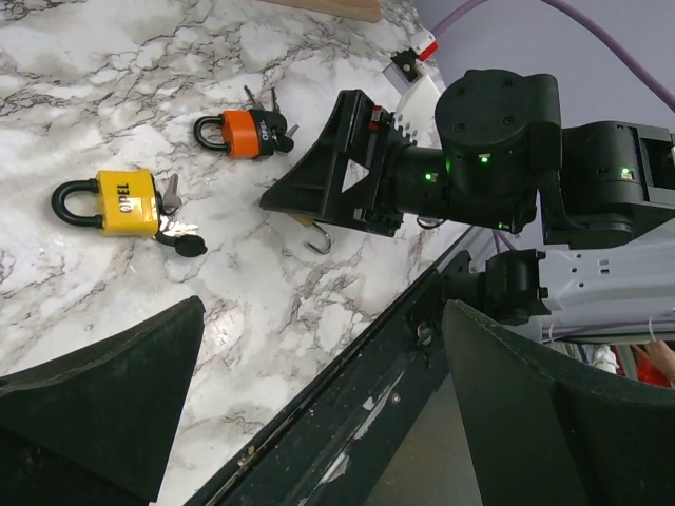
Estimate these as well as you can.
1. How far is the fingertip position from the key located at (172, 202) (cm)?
23.9cm.
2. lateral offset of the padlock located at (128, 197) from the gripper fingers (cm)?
14.3cm left.
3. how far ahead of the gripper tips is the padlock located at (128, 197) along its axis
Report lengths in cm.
13.8cm.
